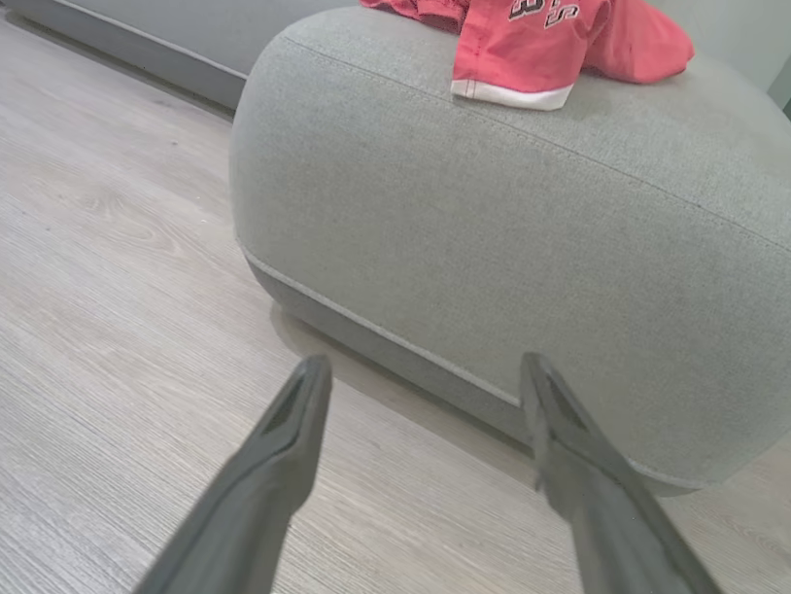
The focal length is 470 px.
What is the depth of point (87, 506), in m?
0.409
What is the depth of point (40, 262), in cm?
61.2
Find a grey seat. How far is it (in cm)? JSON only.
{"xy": [560, 239], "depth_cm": 36.2}
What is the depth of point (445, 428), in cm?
57.3
